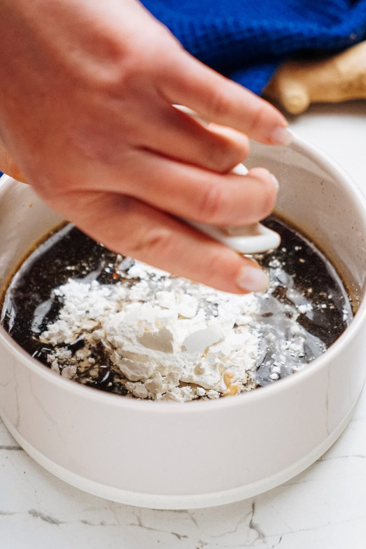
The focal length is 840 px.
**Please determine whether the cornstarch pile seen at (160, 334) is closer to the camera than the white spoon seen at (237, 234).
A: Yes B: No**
B

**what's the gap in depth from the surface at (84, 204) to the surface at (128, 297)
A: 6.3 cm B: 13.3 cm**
B

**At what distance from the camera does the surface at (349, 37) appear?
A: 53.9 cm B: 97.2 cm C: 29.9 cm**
A

